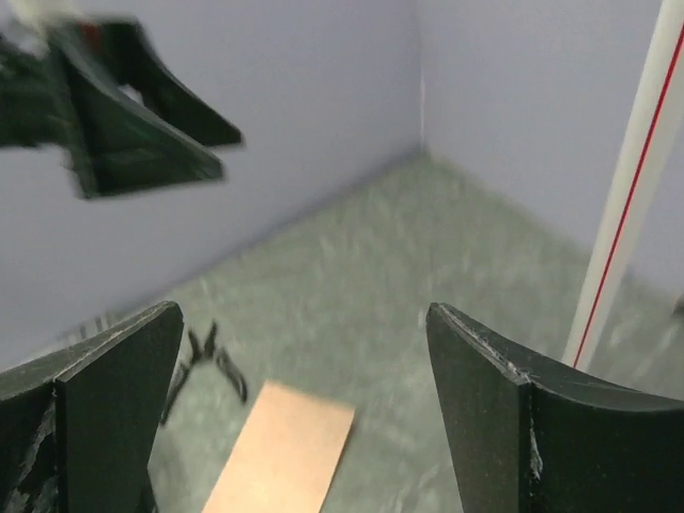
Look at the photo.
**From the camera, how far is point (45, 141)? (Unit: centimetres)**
approximately 29.8 centimetres

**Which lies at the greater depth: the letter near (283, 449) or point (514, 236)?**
point (514, 236)

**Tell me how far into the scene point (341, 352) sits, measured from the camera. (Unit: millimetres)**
approximately 685 millimetres

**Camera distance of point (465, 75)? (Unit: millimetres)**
approximately 779 millimetres

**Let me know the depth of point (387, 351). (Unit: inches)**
approximately 26.4 inches

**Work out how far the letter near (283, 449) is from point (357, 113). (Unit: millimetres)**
approximately 589 millimetres

